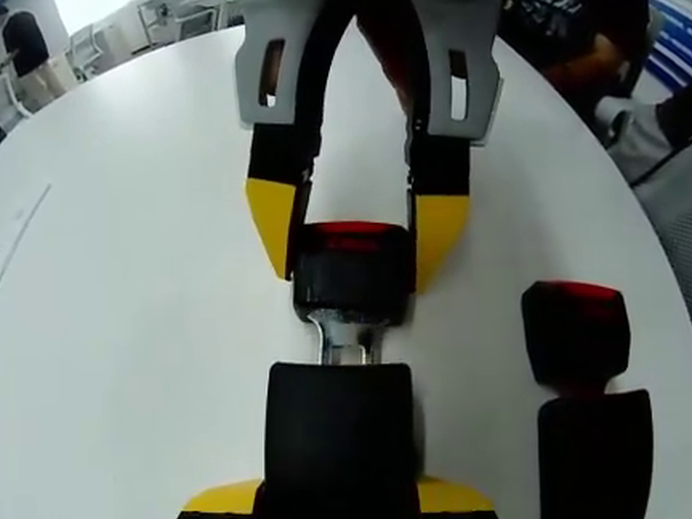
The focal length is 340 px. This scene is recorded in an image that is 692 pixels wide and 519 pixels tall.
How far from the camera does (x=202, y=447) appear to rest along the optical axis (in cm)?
12.4

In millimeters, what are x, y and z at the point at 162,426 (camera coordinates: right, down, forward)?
(-87, 76, 129)

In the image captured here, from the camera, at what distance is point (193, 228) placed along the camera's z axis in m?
0.20

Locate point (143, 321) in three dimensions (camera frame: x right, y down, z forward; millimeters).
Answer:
(-112, 30, 162)

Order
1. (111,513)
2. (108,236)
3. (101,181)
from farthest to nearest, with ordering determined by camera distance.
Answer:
(101,181) → (108,236) → (111,513)

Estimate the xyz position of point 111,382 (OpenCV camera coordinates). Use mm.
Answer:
(-126, 60, 142)

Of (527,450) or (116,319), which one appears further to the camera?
(116,319)

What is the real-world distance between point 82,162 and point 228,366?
0.983ft

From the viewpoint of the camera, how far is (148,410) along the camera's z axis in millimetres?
133

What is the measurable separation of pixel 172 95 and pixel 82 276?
248 mm

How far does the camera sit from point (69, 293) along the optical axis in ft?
0.58

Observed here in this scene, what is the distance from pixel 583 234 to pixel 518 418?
13.5 cm

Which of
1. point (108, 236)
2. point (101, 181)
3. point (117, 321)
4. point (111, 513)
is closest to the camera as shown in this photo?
point (111, 513)

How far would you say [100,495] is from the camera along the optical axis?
0.11m

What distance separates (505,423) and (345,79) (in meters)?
0.31

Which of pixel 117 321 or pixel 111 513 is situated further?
pixel 117 321

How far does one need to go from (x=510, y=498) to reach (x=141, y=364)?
0.622 feet

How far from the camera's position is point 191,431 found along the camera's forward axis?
12.9 centimetres

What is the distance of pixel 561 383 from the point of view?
0.12 m

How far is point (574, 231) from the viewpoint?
7.43 inches

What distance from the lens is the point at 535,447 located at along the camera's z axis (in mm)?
118

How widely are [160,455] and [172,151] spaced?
9.12 inches

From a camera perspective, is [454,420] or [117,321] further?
[117,321]
